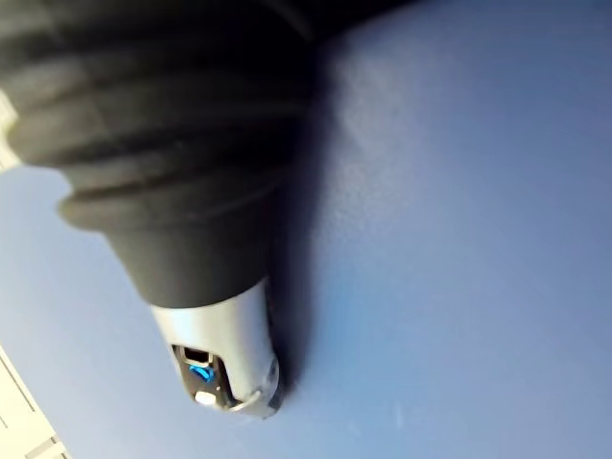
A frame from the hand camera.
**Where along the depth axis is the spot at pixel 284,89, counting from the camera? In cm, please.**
Its depth is about 6.4 centimeters.

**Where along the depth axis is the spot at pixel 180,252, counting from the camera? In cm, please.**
Its depth is about 8.0 centimeters.

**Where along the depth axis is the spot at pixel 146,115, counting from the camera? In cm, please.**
Its depth is about 6.2 centimeters.

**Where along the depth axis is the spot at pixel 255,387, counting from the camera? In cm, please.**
Its depth is about 10.8 centimeters.

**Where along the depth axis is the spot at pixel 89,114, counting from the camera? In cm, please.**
Its depth is about 6.2 centimeters.

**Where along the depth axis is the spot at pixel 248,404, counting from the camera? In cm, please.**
Its depth is about 10.9 centimeters.

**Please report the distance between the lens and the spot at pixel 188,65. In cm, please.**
That's 6.1 centimeters.

